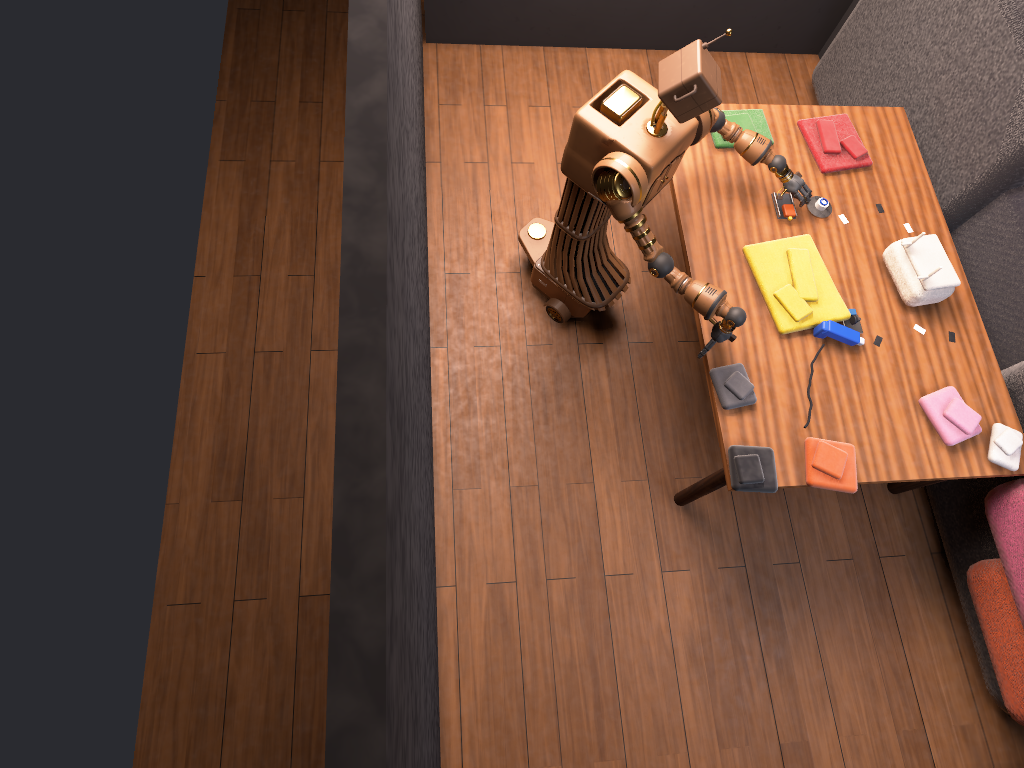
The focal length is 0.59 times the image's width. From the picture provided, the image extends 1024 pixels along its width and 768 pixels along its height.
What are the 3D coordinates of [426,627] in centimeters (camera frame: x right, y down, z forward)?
(-20.8, 59.3, 151.0)

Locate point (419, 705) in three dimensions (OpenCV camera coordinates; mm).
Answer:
(-161, 560, 1080)

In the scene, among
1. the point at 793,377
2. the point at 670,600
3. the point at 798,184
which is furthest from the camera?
the point at 670,600

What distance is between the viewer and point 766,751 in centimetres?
273.0

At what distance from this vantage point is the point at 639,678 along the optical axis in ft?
9.141

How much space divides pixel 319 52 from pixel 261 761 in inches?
152.72

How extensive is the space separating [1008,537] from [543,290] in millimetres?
2322

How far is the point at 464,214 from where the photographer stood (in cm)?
357.0

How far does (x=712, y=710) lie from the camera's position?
9.080 ft

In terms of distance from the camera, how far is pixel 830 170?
9.656 ft

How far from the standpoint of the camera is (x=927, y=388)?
2.602 metres

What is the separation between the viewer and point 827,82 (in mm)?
3943

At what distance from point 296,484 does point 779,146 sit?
2832 millimetres

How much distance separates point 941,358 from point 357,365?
2.844 metres

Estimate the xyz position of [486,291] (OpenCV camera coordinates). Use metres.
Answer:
(-0.140, -0.508, 3.407)

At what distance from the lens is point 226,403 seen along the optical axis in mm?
3052

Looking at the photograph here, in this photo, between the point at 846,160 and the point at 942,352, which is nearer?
the point at 942,352

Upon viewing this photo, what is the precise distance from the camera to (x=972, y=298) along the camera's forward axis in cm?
278.7

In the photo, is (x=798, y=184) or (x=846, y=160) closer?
(x=798, y=184)

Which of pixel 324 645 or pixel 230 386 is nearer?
pixel 324 645

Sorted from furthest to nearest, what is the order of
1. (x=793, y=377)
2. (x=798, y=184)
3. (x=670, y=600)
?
(x=670, y=600), (x=798, y=184), (x=793, y=377)

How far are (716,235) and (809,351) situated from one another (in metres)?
0.648

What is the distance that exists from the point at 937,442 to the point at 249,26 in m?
4.434
